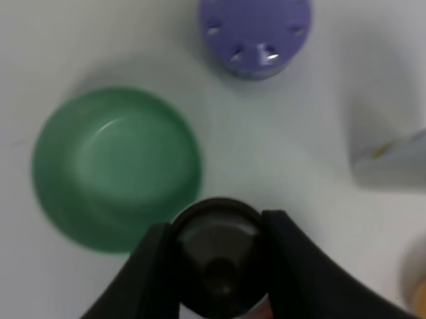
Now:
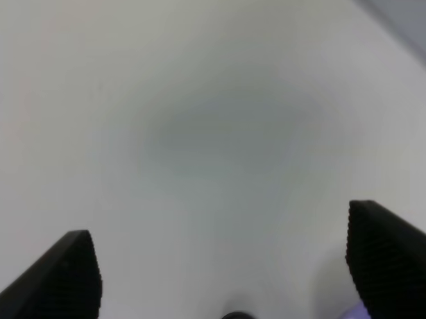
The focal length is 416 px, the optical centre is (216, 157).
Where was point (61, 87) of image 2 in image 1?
out of view
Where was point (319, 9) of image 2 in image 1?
out of view
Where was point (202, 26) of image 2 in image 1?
out of view
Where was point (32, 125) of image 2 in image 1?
out of view
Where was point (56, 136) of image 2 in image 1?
out of view
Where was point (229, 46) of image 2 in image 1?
out of view
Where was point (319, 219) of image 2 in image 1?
out of view
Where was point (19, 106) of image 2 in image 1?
out of view
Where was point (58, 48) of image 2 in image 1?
out of view
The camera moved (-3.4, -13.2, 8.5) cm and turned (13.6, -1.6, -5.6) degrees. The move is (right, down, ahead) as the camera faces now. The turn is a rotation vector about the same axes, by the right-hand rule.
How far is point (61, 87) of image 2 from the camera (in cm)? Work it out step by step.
Same point in image 1: out of view, so can't triangulate
Depth ≈ 33.1 cm
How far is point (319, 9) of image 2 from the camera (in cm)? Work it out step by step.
Same point in image 1: out of view, so can't triangulate
Depth ≈ 34.8 cm
